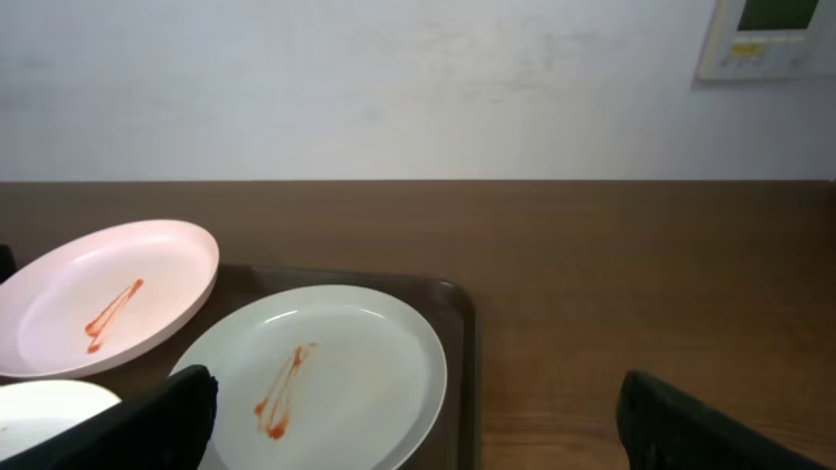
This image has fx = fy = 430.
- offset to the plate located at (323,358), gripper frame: 70 mm to the left, 149 mm down, 181 mm forward
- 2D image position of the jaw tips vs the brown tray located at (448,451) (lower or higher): higher
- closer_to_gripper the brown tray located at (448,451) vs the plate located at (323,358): brown tray
